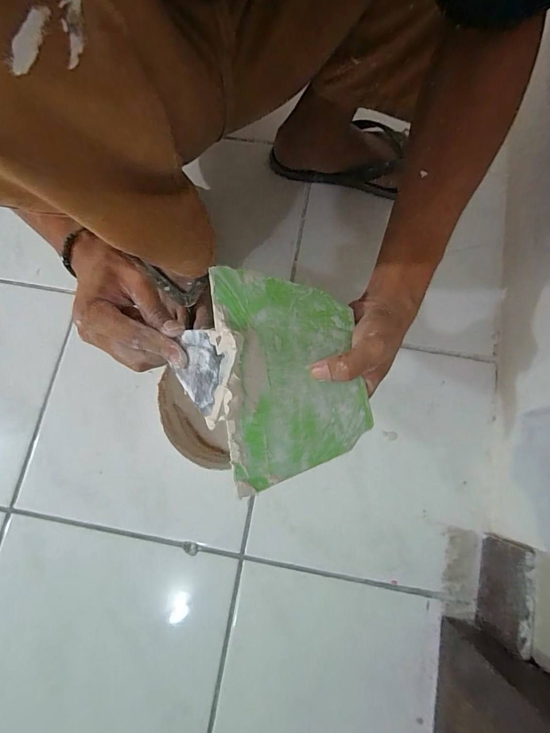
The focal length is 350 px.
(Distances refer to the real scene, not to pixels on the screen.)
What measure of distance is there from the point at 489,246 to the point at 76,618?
2.422ft

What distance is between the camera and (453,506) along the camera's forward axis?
44.8 cm

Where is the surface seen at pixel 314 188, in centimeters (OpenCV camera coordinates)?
(6.1, -27.6, 55.0)

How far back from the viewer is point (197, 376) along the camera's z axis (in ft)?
0.937

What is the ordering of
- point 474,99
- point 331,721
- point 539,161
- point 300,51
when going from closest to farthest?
point 474,99, point 300,51, point 331,721, point 539,161

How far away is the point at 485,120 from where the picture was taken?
276 millimetres

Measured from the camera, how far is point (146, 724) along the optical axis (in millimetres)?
395

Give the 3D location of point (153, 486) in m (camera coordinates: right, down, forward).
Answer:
(-0.159, 0.157, 0.461)

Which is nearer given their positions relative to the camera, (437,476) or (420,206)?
(420,206)

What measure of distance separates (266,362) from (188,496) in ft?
0.880

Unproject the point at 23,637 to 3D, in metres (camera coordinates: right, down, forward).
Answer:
(-0.296, 0.318, 0.417)

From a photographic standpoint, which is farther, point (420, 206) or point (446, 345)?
point (446, 345)

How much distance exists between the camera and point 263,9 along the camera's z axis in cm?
33.0

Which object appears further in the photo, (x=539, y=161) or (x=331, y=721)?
(x=539, y=161)

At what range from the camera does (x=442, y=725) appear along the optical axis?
0.379m

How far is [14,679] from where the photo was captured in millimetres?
405

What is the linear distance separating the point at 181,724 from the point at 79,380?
428 mm

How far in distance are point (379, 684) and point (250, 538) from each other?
0.218m

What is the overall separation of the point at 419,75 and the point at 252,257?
0.937 feet

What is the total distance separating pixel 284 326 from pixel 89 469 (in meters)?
0.350

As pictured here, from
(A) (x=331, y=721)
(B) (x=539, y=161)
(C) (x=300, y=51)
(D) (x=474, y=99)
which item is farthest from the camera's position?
(B) (x=539, y=161)

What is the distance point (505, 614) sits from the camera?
0.368 m

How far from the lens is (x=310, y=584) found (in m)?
0.432
